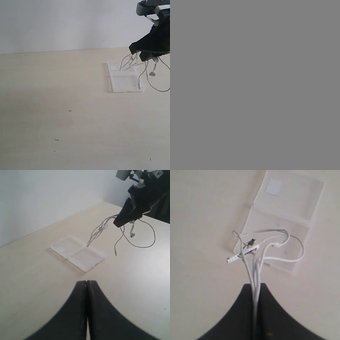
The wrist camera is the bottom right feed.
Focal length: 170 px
1. is the point at (173, 182) more distant from the lens than the point at (328, 334)
Answer yes or no.
Yes.
2. How far off is the case @ (295, 201) from whoever took this picture? (Unit: cm)
About 32.1 centimetres.
3. From this vantage point, how far off is the point at (290, 227)? (Unit: cm)
About 31.3 centimetres.
4. The point at (328, 334) and the case @ (295, 201): distance? (Unit: cm)
About 22.8 centimetres.
5. Along the viewing direction, how far away is the point at (215, 219)? (Unit: cm)
About 32.5 centimetres.
